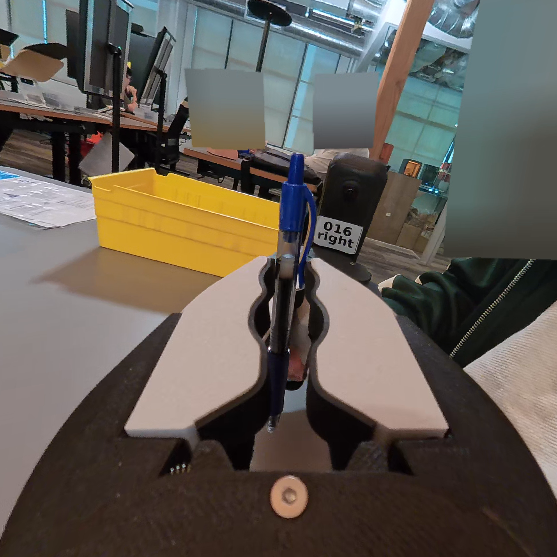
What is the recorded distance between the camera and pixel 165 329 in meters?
0.090

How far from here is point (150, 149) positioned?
3781 mm

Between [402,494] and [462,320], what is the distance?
0.381 meters

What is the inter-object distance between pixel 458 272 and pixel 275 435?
303mm

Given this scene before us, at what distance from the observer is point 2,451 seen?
204mm

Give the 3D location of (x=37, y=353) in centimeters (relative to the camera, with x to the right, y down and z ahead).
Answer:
(-20.7, 6.6, 28.2)

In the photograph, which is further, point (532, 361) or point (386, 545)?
point (532, 361)

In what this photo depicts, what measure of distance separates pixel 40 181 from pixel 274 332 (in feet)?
2.594

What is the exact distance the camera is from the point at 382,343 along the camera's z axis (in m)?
0.082

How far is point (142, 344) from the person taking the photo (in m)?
0.086

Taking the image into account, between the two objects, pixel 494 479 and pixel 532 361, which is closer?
pixel 494 479

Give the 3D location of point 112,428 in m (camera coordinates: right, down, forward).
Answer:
(-0.033, 0.031, 0.065)

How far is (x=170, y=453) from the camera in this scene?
60mm

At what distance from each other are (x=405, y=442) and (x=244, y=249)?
1.410 ft

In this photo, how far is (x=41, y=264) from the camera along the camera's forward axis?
16.24 inches

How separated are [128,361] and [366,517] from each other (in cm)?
6.4

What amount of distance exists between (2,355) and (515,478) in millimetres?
347

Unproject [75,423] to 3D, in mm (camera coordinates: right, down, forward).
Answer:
(-42, 30, 67)

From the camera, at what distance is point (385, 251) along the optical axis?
4.089m

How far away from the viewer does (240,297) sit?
10.2 centimetres
